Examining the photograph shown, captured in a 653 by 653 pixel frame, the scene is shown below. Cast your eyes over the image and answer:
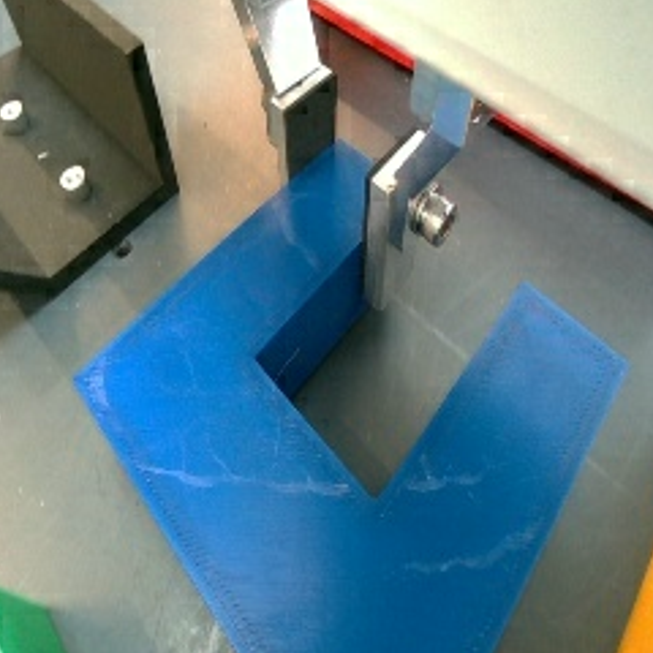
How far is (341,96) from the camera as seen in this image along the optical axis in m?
0.206

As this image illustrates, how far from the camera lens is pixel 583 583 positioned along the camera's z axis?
11.6 centimetres

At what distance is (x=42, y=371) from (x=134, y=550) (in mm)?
60

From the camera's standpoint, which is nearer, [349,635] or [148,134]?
[349,635]

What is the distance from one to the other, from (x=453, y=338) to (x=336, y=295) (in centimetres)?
4.8

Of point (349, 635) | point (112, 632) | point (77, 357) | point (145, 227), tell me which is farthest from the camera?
point (145, 227)

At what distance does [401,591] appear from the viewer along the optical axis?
0.276ft

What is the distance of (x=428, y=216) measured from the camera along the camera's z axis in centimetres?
11.7

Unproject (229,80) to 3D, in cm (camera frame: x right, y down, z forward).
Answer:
(-4.9, -9.4, 21.6)

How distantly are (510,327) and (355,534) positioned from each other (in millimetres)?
59

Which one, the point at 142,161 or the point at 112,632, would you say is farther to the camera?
the point at 142,161

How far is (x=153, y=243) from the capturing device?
16.7 centimetres

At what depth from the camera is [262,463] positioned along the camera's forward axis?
3.78 inches

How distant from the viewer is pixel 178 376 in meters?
0.106

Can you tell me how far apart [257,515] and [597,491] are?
0.104 metres

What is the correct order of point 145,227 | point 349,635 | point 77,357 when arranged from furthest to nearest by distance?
point 145,227
point 77,357
point 349,635

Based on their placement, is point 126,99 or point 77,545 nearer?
point 77,545

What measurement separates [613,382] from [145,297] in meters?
0.148

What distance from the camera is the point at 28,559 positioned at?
115 millimetres

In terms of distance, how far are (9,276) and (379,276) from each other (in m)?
0.122

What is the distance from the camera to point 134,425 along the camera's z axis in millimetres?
100

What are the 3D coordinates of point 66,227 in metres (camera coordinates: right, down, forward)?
(-0.100, -0.029, 0.161)

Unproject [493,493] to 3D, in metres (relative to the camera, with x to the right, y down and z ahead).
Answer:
(0.037, 0.028, 0.093)
